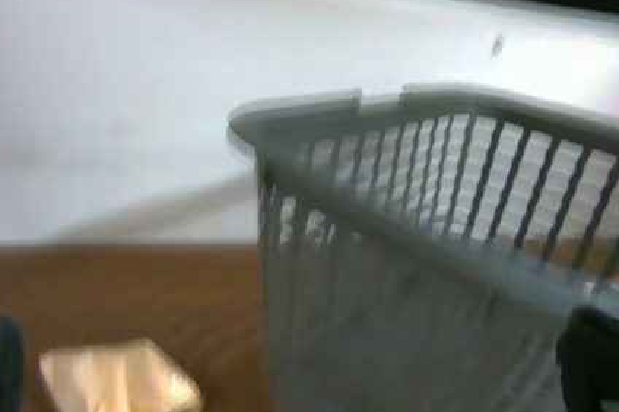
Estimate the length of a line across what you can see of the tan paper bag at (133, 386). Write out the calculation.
Actual span ~ 10.9 cm
Endpoints: (52, 396), (191, 380)
Apparent span = sqrt((191 - 52)**2 + (396 - 380)**2) = 140 px
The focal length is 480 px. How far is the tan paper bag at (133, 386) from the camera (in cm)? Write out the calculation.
Depth = focal length * actual span / apparent span = 480 * 10.9 / 140 = 37.4 cm
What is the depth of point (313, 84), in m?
0.655
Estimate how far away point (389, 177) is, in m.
0.532
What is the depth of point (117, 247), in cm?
65.7
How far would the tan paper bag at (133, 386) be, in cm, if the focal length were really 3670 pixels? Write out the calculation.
Depth = focal length * actual span / apparent span = 3670 * 10.9 / 140 = 285.7 cm
